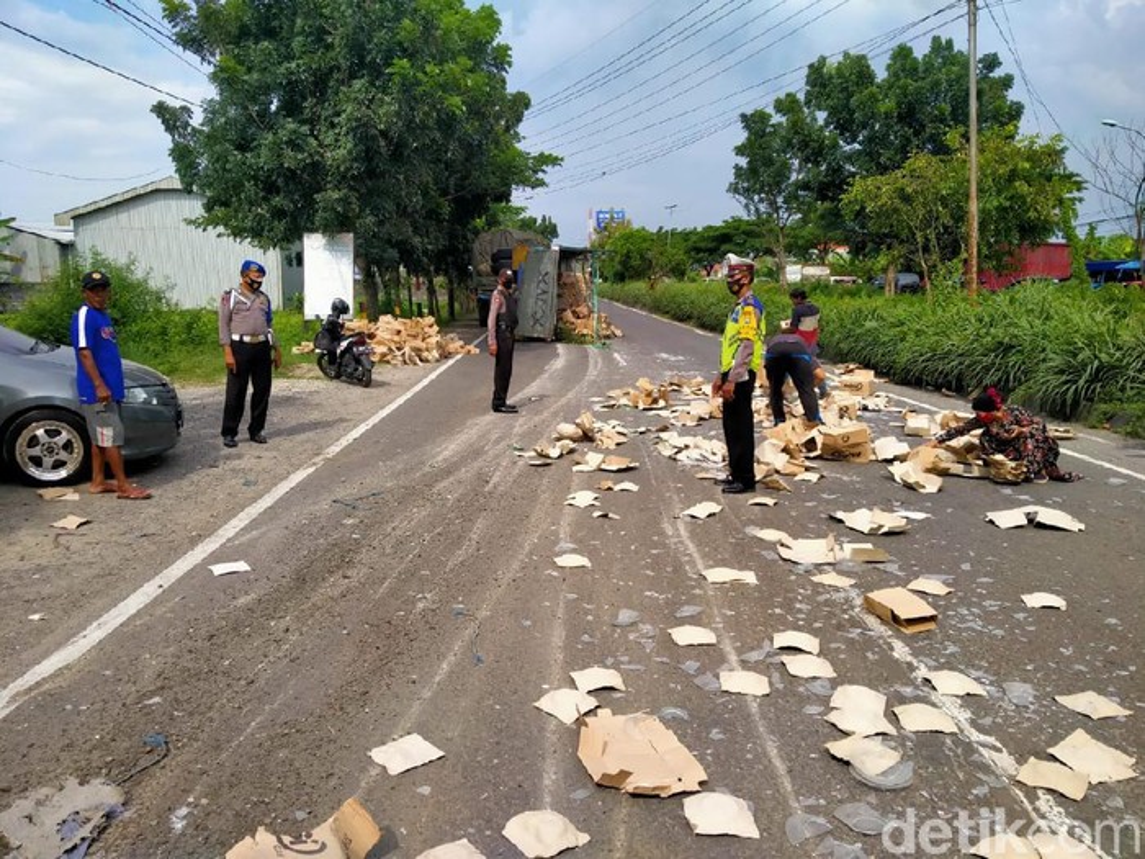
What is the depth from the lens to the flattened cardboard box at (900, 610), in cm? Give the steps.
Opposite edges: (868, 592), (935, 626)
True span parallel to the image plane ≈ 37.1 cm
Apparent span = sqrt((935 - 868)^2 + (626 - 592)^2) = 75 px
Focal length ≈ 870 px
Distance = focal length * true span / apparent span = 870 * 37.1 / 75 = 430.4 cm
